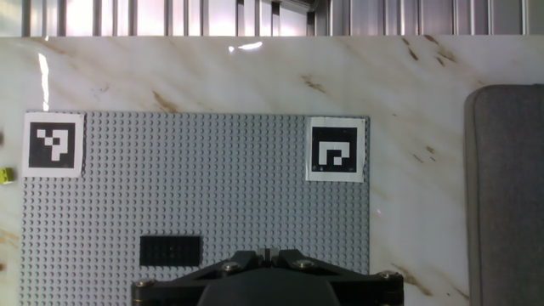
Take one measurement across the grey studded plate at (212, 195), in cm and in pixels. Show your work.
Real span ≈ 38.1 cm
Opposite edges: (22, 208), (368, 208)
Apparent span = 368 − 22 = 346 px
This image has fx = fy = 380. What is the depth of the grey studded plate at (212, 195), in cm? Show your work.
Distance = focal length × real span / apparent span = 380 × 38.1 / 346 = 41.8 cm
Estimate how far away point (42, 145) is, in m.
0.425
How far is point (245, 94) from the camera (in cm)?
42.9
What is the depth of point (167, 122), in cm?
42.7
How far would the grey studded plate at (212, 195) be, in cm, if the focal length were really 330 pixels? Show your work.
Distance = focal length × real span / apparent span = 330 × 38.1 / 346 = 36.3 cm
